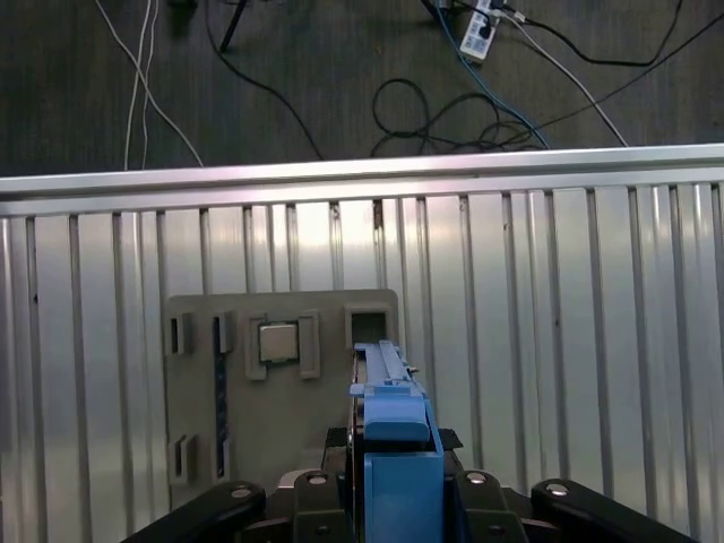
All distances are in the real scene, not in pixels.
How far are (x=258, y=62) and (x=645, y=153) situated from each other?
1.120 metres

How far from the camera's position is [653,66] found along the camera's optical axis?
1293mm

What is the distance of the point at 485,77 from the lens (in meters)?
1.271

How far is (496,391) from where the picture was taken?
413 millimetres

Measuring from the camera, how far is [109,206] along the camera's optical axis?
0.410 metres

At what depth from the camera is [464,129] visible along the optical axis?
126.8cm

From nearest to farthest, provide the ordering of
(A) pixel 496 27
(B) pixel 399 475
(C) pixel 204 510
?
(C) pixel 204 510
(B) pixel 399 475
(A) pixel 496 27

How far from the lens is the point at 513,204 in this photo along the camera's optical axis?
0.416 m

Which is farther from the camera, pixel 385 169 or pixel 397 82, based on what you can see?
pixel 397 82

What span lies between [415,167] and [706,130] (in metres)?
1.340

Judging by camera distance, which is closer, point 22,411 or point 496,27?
point 22,411

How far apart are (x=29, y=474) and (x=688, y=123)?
1662 mm

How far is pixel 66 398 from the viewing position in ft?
1.334

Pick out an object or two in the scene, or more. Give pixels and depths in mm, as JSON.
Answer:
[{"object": "small square chip", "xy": [277, 343], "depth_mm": 393}, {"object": "fixture", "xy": [205, 385], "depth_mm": 399}]

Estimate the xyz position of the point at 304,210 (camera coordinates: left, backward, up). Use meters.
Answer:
(0.050, -0.414, 0.060)

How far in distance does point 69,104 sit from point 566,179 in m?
1.374

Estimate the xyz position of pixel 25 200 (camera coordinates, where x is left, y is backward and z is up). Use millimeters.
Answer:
(309, -411, 70)

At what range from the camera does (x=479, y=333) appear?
414 mm
